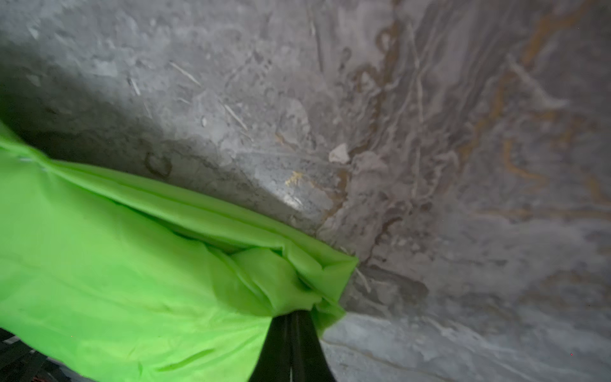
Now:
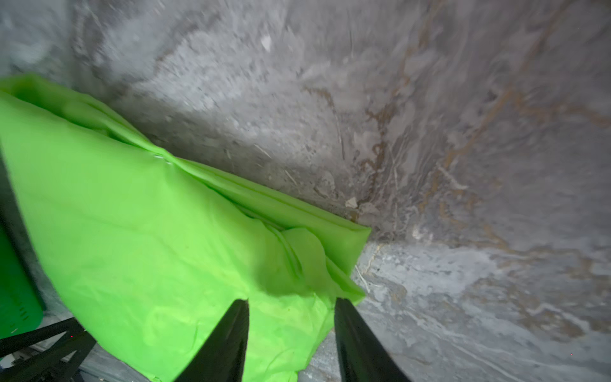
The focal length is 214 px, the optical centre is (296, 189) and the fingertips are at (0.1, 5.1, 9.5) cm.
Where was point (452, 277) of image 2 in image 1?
[507, 270]
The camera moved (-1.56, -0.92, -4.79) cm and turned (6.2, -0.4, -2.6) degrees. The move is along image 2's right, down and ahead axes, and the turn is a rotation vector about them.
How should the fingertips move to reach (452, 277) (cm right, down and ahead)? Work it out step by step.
Match in image 1: (507, 270)
Lens distortion: small
Corrected for the turn = (507, 270) rotated by (-6.2, 0.4, 2.6) degrees = (516, 309)
Disparity in x = 516 - 452 = 64 px
Pixels from centre = 516 - 296 = 220 px
Depth = (focal length × move right - pixels from centre × move ahead) / disparity = (214 × (-1.56) - 220 × (-4.79)) / 64 = (-333.84 - (-1053.8)) / 64 = 719.96 / 64 = 11.2 cm
Right of the camera ≈ 8.2 cm
Down from the camera ≈ 4.3 cm
Offset = (right, down, depth) - fingertips = (8.2, 4.3, 11.2) - (0.1, 5.1, 9.5) = (8.1, -0.8, 1.7) cm
Between the fingers? no
